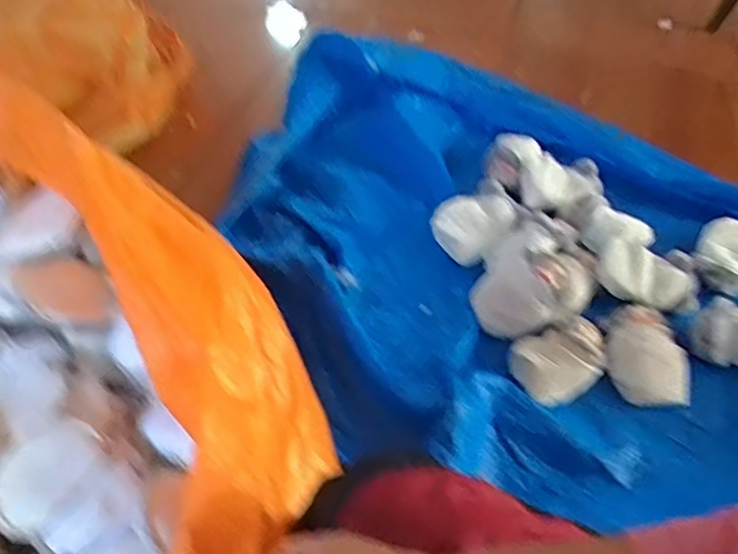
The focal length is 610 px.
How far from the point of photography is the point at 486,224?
1.209 metres

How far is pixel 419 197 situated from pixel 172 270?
2.125 feet

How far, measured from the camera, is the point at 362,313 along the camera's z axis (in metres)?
1.120

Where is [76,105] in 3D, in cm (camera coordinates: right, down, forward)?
(-71.4, -41.9, 149.6)

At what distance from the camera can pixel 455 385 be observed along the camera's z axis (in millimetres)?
948

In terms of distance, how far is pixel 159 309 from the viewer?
73.4 cm

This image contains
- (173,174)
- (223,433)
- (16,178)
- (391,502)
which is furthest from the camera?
(173,174)

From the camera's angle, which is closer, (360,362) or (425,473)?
(425,473)

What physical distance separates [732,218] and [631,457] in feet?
1.855

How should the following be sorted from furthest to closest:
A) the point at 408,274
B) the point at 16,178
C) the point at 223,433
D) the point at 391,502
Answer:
1. the point at 408,274
2. the point at 16,178
3. the point at 223,433
4. the point at 391,502

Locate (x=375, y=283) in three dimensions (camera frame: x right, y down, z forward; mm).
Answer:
(13, 13, 1178)

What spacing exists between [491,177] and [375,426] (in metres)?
0.581

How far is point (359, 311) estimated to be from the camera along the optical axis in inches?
43.96

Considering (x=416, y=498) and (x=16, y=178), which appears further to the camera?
(x=16, y=178)

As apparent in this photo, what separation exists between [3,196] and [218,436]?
0.568 meters

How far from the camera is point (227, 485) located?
0.659 m

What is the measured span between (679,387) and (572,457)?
0.225m

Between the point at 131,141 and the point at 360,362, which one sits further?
the point at 131,141

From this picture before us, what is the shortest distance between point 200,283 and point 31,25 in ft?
3.209

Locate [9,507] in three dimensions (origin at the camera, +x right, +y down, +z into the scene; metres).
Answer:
(-0.409, 0.262, 0.697)

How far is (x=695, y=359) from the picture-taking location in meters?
1.044

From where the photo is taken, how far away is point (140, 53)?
56.61 inches

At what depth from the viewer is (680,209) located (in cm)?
127.9
